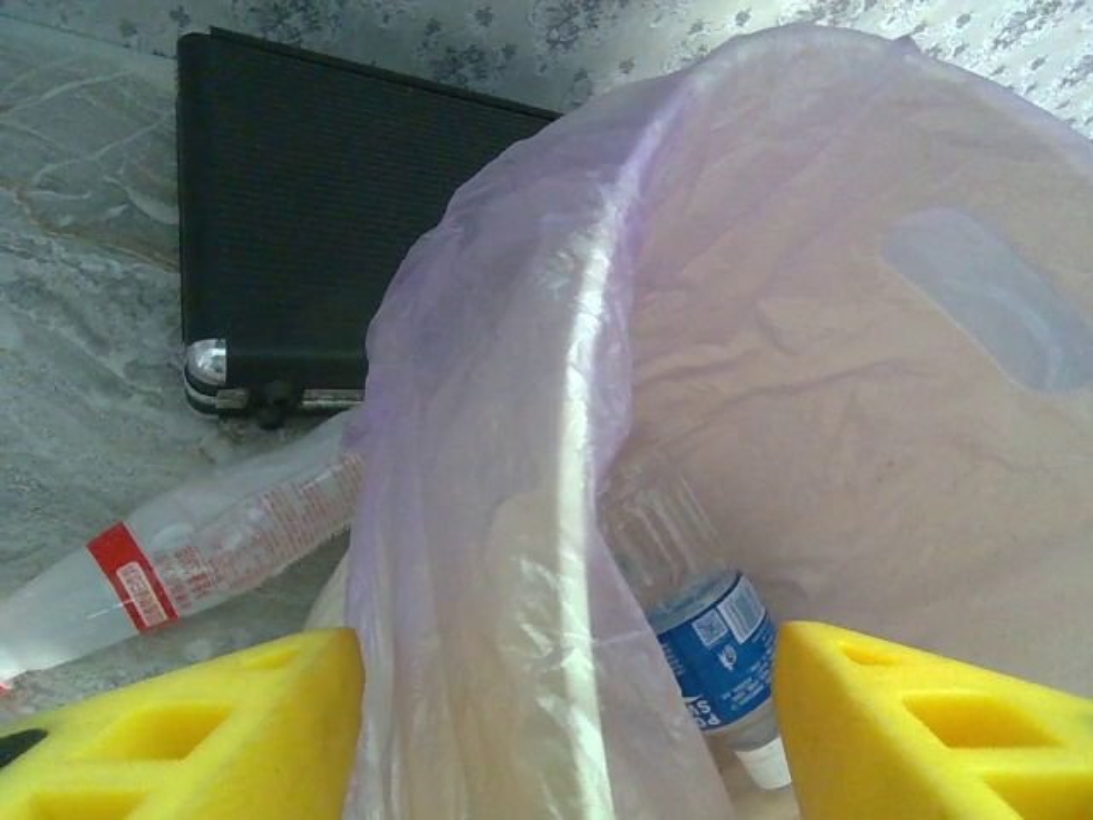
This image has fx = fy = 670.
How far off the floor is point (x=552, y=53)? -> Its height is 6.8cm.
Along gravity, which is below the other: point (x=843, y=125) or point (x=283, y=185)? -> Point (x=283, y=185) is lower.
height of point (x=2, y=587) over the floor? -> Its height is 0.0cm.
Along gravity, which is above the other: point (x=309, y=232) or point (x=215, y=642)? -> It's point (x=309, y=232).
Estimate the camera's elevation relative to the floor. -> The camera is at 35.0cm.
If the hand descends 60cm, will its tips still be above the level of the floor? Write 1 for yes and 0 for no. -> 0
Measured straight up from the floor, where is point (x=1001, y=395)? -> Its height is 23.9cm.
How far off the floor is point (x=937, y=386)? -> Its height is 22.4cm.
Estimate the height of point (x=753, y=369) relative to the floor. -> Its height is 17.8cm.
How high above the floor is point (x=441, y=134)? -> Its height is 6.3cm.
